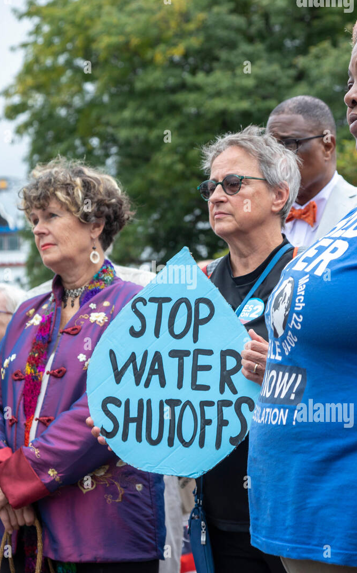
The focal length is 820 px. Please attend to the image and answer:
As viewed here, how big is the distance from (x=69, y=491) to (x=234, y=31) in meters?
13.5

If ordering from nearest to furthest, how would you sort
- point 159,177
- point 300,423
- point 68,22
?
1. point 300,423
2. point 159,177
3. point 68,22

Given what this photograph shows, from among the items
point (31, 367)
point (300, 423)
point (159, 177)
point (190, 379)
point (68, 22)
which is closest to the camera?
point (300, 423)

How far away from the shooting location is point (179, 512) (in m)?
3.46

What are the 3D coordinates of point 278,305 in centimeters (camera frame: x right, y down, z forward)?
(24, 5, 197)

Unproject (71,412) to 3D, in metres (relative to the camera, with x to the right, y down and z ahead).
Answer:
(-0.37, 0.43, 2.82)

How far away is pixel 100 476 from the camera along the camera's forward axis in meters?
2.86

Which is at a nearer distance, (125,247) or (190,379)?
(190,379)

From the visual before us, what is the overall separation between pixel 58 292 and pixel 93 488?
2.68 feet

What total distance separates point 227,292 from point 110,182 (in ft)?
2.74

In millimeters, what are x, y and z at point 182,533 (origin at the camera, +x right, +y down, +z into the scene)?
(16, 1046, 3450)

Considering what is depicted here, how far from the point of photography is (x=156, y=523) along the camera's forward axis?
9.44 feet

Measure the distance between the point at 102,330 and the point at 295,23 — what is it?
13346 millimetres

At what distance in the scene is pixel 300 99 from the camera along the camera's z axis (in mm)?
3974

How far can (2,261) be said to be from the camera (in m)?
56.3

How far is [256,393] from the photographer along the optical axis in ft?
8.22

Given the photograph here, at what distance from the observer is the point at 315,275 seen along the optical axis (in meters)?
1.87

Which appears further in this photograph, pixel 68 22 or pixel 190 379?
pixel 68 22

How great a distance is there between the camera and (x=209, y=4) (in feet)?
50.2

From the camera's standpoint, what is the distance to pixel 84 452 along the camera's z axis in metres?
2.78

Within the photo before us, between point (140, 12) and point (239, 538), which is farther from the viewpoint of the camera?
point (140, 12)

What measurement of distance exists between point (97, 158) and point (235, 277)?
14.2 metres

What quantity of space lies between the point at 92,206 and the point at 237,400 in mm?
1132
